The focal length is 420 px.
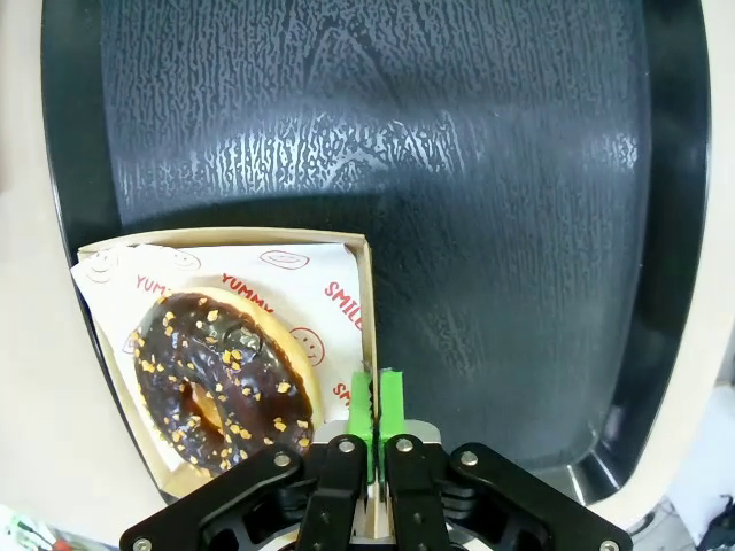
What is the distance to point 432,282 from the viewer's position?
0.181 m

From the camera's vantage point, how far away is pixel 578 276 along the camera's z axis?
0.592ft

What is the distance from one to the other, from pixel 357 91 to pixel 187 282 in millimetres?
99

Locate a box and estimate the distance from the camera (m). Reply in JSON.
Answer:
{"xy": [311, 258], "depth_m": 0.141}

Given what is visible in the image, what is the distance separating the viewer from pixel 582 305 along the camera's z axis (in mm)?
187

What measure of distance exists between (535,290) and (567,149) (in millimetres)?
66

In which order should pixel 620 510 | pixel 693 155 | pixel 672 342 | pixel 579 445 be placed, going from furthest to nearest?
pixel 620 510 > pixel 579 445 > pixel 672 342 > pixel 693 155

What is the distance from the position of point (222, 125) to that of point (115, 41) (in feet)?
0.233

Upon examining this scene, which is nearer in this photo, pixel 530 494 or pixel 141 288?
pixel 530 494

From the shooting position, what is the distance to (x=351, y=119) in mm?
155

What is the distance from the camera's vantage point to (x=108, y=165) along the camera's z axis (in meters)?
0.160

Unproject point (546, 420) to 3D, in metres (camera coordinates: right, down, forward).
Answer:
(0.101, 0.078, 0.214)

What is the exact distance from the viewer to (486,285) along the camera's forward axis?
18.2 centimetres

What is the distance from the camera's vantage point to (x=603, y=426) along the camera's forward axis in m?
0.219

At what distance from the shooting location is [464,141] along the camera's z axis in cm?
15.8

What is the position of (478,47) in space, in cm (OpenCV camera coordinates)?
(4.4, -9.5, 14.4)

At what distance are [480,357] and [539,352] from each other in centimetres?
3.1

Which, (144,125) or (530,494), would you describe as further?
(144,125)
